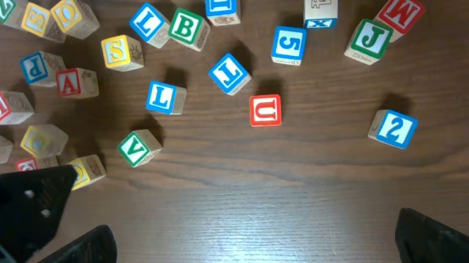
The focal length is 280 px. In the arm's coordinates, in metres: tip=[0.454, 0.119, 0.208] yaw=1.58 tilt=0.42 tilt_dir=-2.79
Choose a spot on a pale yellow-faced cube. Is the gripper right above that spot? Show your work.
Pale yellow-faced cube: pixel (87, 165)
Where the gripper would land: (275, 164)
Error right in the image ≈ -0.214 m
Error up in the image ≈ -0.004 m
Image right, in the arm's axes = (cos(yaw), sin(yaw)) = (cos(1.58), sin(1.58)) = (-0.009, 1.000)
Image up, in the arm's axes = (-sin(yaw), cos(yaw)) = (-1.000, -0.009)
Move = error right × image right + error up × image up = -0.214 × (-0.009, 1.000) + (-0.004) × (-1.000, -0.009) = (0.006, -0.214) m
New position = tip + move = (0.454, 0.119) + (0.006, -0.214) = (0.460, -0.095) m
Distance to move = √(0.006² + (-0.214)²) = 0.214 m
Lined up (within 0.02 m)? 0.214 ≥ 0.02, so no
